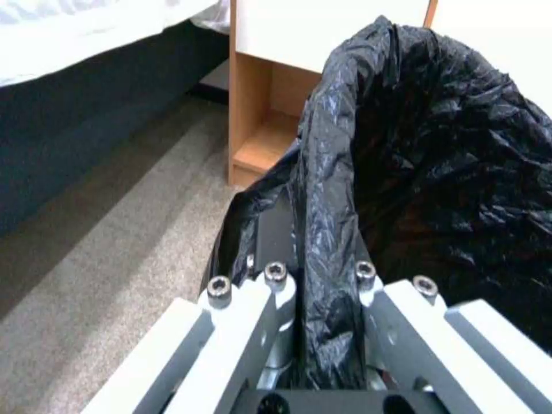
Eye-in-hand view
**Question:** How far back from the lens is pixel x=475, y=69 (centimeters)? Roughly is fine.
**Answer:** 16

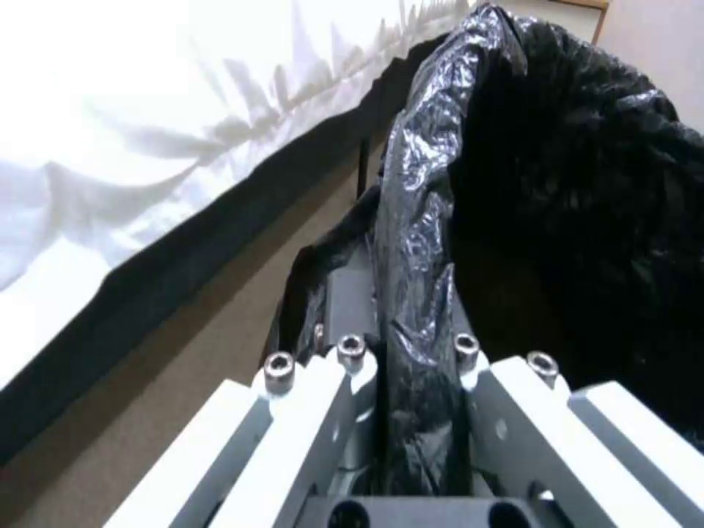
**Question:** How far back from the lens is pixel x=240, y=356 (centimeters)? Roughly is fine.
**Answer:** 67

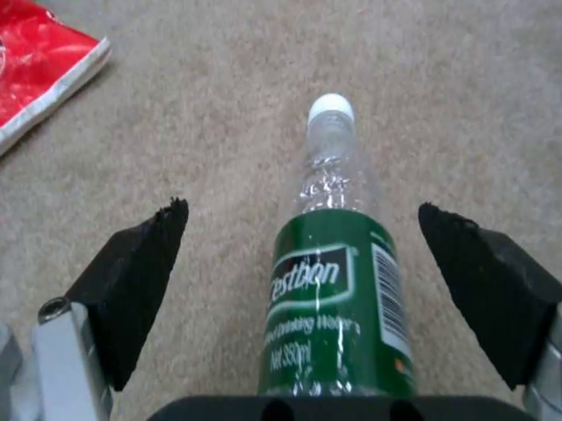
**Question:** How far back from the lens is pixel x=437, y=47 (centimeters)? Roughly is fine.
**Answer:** 31

